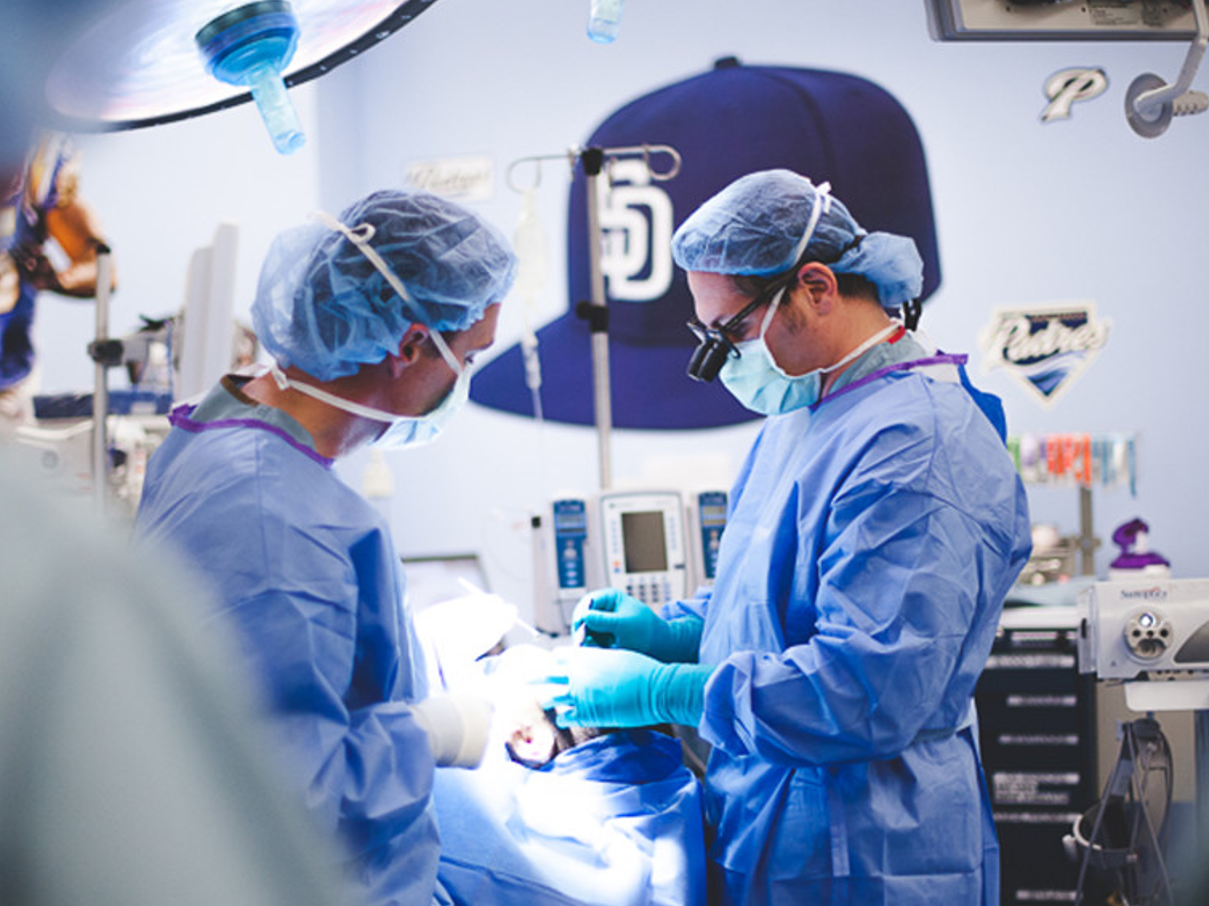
object length the infusion pump @ (623, 548) (meters) = 0.34
nearest pick (the blue nitrile glove @ (625, 689), the infusion pump @ (623, 548)) = blue nitrile glove
longest extent of the surgical face mask @ (397, 421) (meters) = 0.20
